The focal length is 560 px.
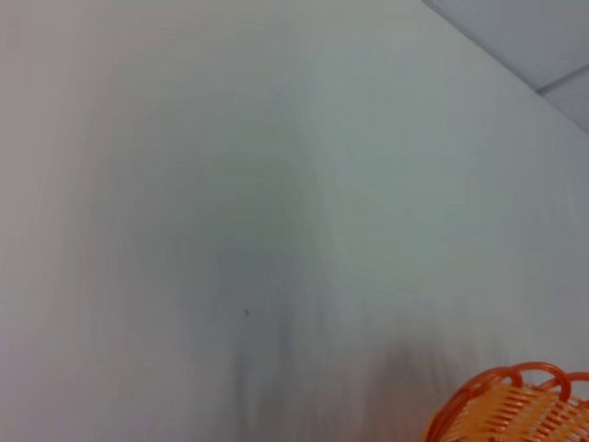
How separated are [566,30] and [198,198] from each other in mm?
359

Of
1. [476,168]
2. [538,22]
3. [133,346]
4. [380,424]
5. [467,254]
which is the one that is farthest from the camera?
[538,22]

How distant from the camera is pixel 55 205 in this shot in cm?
16.7

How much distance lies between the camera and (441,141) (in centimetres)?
34.7

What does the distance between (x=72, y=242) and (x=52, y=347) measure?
0.102ft

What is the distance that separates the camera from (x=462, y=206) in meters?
0.336

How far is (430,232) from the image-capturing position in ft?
0.988

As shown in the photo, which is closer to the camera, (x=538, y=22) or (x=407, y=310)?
(x=407, y=310)

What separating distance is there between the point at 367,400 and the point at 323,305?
41 mm

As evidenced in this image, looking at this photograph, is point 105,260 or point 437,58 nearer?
point 105,260

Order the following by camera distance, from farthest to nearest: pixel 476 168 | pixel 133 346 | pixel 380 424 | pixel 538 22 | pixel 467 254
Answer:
pixel 538 22 → pixel 476 168 → pixel 467 254 → pixel 380 424 → pixel 133 346

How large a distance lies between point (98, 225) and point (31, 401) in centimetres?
5.4

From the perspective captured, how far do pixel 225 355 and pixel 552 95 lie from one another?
1.438 feet

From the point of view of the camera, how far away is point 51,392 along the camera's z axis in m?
0.149

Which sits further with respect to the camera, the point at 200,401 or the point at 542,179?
the point at 542,179

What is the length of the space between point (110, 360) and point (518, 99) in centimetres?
41.1

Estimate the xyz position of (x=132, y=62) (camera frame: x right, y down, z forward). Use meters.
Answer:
(-0.057, -0.059, 0.205)

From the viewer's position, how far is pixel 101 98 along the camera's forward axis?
19.1cm

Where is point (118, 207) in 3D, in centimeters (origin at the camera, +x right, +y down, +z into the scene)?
(-5.5, -0.5, 18.1)

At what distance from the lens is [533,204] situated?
0.409 metres

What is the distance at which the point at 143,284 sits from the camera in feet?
0.582

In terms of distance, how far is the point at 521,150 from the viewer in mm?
430

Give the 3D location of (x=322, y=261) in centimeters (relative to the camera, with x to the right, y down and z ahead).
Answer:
(1.4, 1.6, 23.6)
